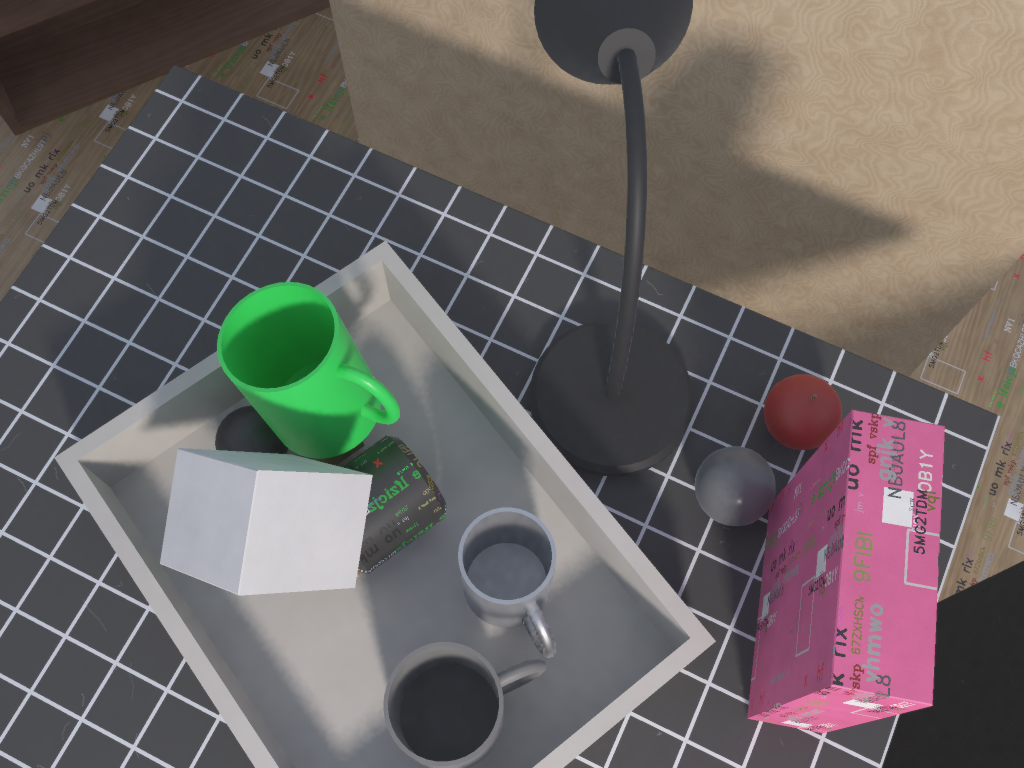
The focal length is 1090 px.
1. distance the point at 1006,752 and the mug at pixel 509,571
51.1 cm.
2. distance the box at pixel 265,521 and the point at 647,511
32.5 cm.
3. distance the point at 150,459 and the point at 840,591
54.7 cm.
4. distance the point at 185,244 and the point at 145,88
110.3 cm.
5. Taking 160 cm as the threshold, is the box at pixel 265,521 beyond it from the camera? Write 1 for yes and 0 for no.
0
